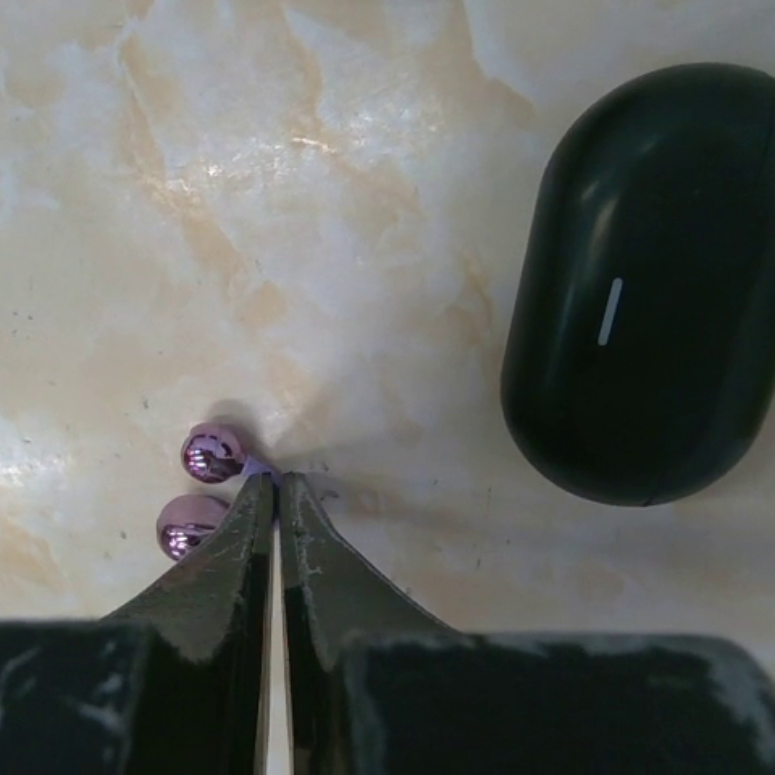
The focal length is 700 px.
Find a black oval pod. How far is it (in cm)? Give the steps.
Position in the image: (688, 189)
Opposite edges: (590, 498), (734, 66)
Apparent size = √((734 − 590)² + (498 − 66)²) = 455 px
Actual size ≈ 6.5 cm
Distance from the camera = focal length × actual size / apparent size = 700 × 6.5 / 455 = 10.0 cm
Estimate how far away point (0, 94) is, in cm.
14.1
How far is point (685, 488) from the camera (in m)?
0.109
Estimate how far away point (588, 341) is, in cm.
10.3
